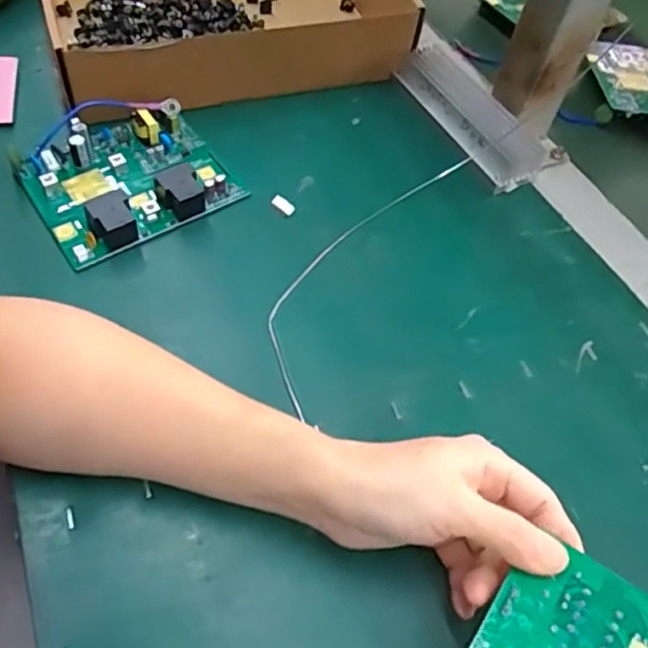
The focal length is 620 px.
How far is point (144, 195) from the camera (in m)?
0.428
